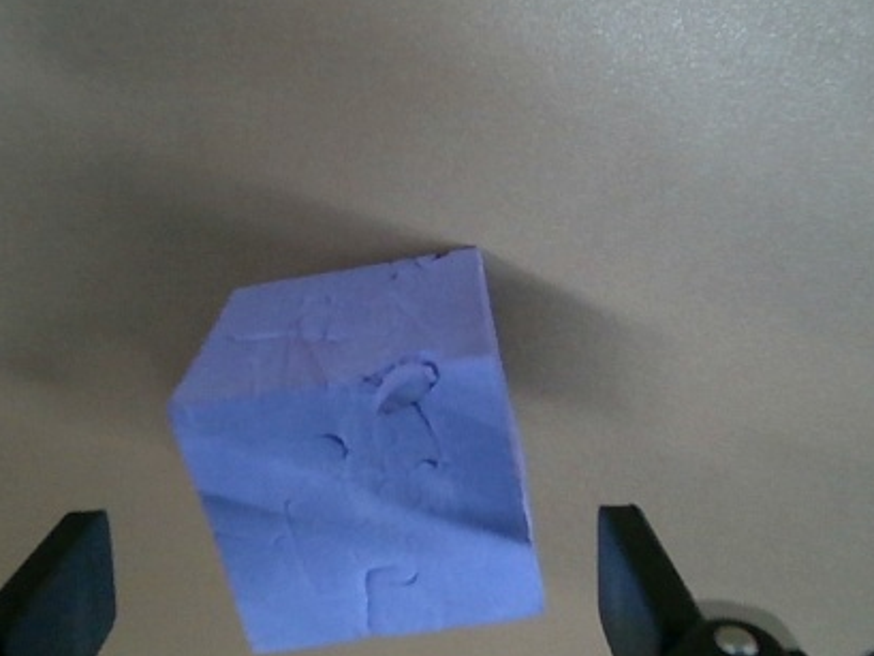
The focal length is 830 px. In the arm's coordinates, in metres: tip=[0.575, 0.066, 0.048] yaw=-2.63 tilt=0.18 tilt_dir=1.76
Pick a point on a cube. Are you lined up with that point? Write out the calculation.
Cube: at (364, 471)
Spot straight below the gripper: (356, 518)
Offset right in the picture ≈ 0.002 m
Offset up in the picture ≈ 0.015 m
Picture right, in the arm's axes = (cos(yaw), sin(yaw)) = (cos(-2.63), sin(-2.63)) = (-0.872, -0.490)
Picture up, in the arm's axes = (-sin(yaw), cos(yaw)) = (0.490, -0.872)
Move = offset right × picture right + offset up × picture up = 0.002 × (-0.872, -0.490) + 0.015 × (0.490, -0.872) = (0.006, -0.014) m
Goal = tip + move = (0.575, 0.066) + (0.006, -0.014) = (0.581, 0.052) m
Distance to move = √(0.006² + (-0.014)²) = 0.015 m
Lined up (within 0.02 m)? 0.015 < 0.02, so yes
